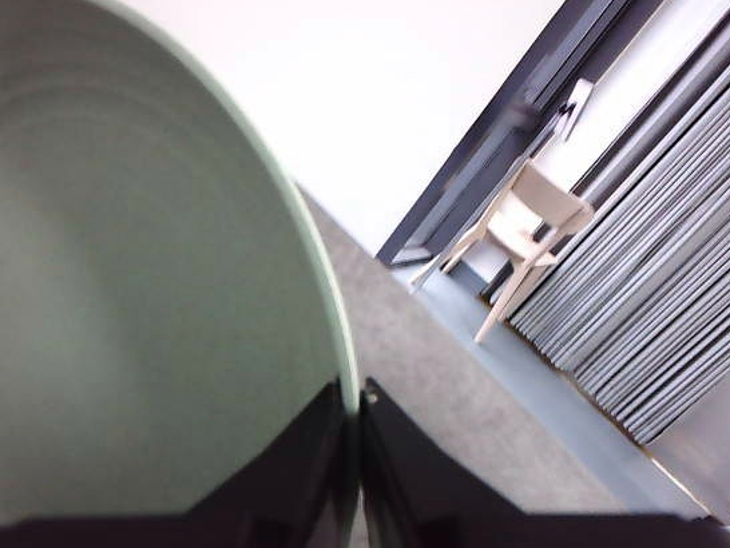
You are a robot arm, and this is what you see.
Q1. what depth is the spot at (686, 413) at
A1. 3003 millimetres

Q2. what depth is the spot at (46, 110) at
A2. 153 millimetres

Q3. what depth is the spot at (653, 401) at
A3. 3011 millimetres

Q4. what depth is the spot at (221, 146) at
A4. 143 millimetres

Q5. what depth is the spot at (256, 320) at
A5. 153 millimetres

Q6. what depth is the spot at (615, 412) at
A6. 3107 millimetres

